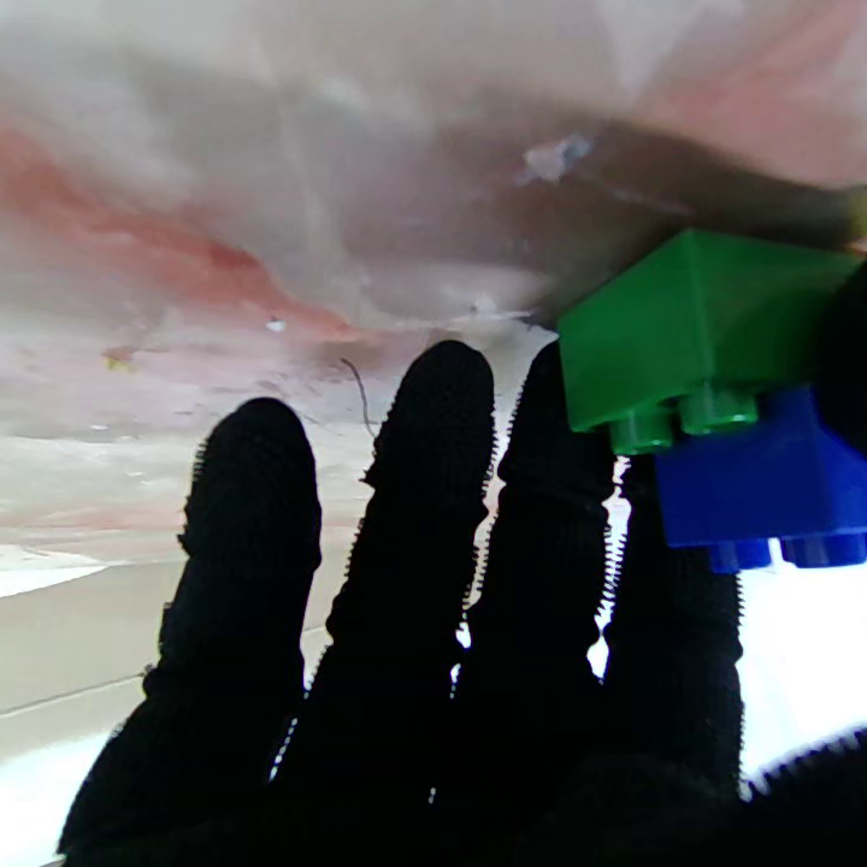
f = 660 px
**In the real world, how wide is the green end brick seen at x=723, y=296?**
0.9 in

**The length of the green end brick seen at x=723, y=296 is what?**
1.6 in

